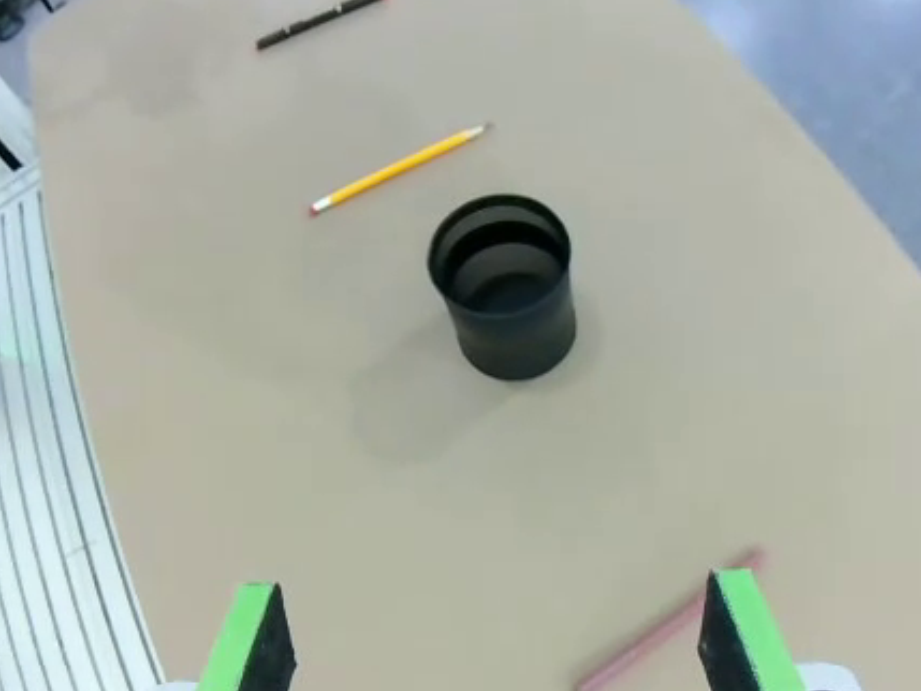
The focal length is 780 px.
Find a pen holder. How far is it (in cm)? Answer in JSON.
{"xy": [499, 250], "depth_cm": 49.1}
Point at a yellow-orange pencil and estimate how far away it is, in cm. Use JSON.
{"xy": [443, 146], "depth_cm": 59.6}
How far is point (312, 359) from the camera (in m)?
0.547
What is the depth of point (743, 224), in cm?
53.9
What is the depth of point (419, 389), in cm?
52.6
